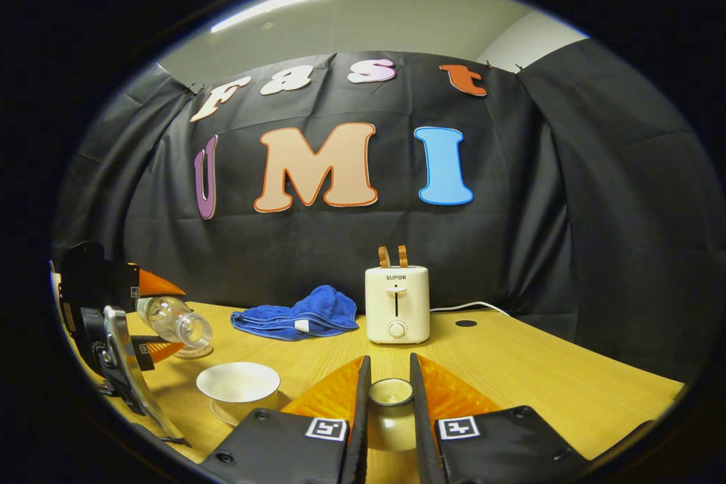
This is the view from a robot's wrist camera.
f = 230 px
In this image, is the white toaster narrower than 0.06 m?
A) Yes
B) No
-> B
